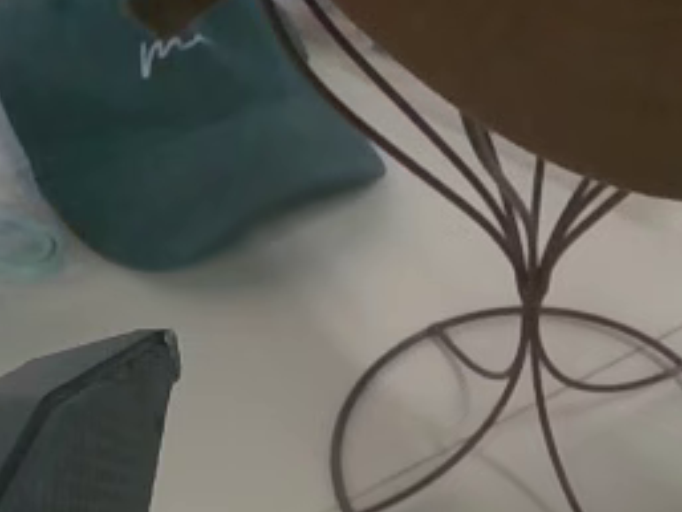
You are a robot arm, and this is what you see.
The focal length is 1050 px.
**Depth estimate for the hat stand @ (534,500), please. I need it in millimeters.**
385

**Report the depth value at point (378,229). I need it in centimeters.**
52.1

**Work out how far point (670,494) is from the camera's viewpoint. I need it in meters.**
0.380

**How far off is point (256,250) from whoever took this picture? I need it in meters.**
0.515

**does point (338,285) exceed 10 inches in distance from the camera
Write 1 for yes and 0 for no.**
1

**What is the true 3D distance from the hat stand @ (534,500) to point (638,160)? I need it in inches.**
9.0

